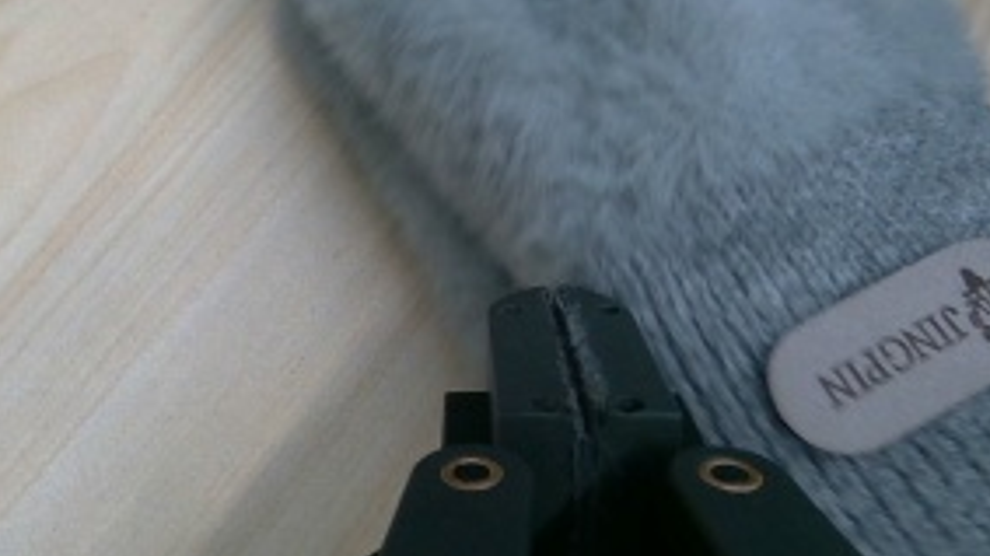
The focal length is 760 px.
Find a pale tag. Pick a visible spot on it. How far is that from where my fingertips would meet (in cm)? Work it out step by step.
Where the fingertips would meet: at (551, 355), depth ≈ 11.4 cm
Pale tag: at (921, 347), depth ≈ 10.6 cm
Ahead = object depth − fingertip depth = 10.6 − 11.4 = -0.8 cm
Right of the fingertips ≈ 5.2 cm
Down from the fingertips ≈ -0.1 cm
Distance = √(ahead² + right² + down²) = √((-0.8)² + 5.2² + (-0.1)²) = 5.3 cm
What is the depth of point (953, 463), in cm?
9.7
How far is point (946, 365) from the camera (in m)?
0.104
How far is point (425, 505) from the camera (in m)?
0.068
